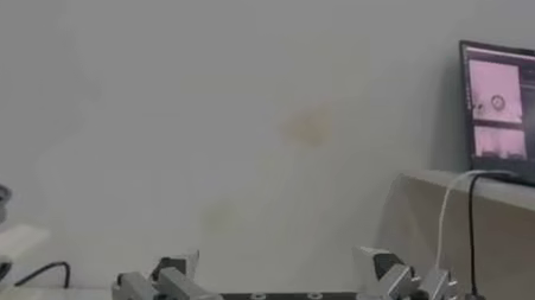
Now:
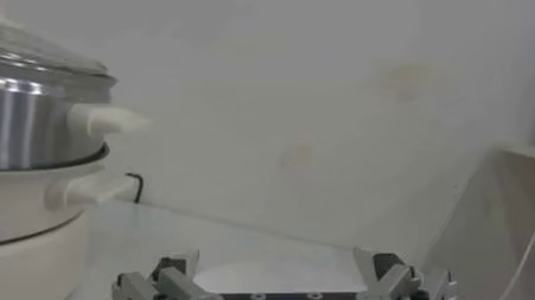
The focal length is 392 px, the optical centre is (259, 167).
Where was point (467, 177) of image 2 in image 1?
[382, 204]
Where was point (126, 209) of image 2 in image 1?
[55, 298]
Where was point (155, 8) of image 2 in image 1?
[60, 95]
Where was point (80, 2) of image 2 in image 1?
out of view
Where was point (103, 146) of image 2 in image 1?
[3, 265]
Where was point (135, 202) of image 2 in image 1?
[65, 287]
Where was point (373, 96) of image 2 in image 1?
[283, 146]
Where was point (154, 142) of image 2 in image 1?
[77, 224]
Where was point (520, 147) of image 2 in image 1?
[419, 173]
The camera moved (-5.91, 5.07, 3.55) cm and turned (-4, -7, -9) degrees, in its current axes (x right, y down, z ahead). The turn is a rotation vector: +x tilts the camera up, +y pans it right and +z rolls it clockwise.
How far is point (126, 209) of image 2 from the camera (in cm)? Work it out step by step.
In image 1: (55, 298)
Lens distortion: small
Corrected for the turn = (55, 298) rotated by (4, 7, 9) degrees = (101, 235)
Parallax in y = 235 - 209 = 26 px
Pixels from centre = 235 - 167 = 68 px
Depth = (focal length * move down - pixels from centre * move ahead) / parallax = (392 * 5.07 - 68 * 3.55) / 26 = (1987.44 - 241.4) / 26 = 1746.04 / 26 = 67.2 cm
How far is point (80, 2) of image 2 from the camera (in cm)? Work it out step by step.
In image 1: out of view, so can't triangulate
Depth: about 66.2 cm
